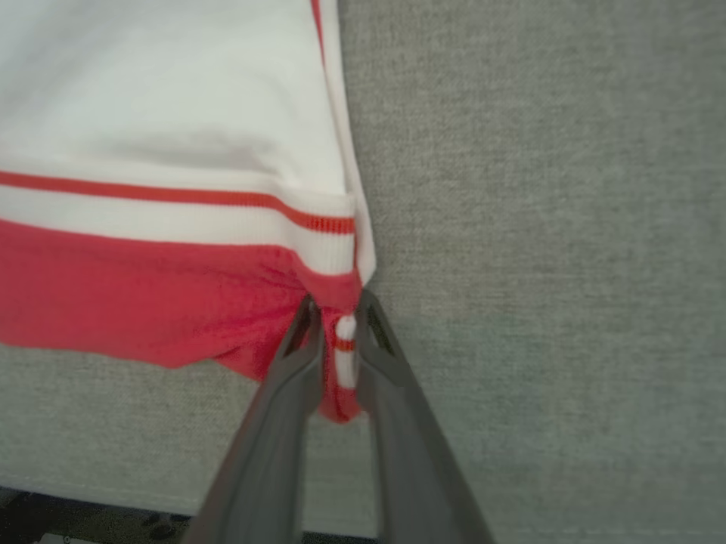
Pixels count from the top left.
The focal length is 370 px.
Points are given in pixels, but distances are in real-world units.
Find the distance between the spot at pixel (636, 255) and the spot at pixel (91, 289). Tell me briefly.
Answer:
Looks like 143 millimetres.
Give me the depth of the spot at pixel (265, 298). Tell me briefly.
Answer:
I'd estimate 98 millimetres.
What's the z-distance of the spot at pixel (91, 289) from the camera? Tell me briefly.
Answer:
Its depth is about 101 millimetres.
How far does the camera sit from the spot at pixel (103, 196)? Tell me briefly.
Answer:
It's roughly 96 millimetres from the lens.
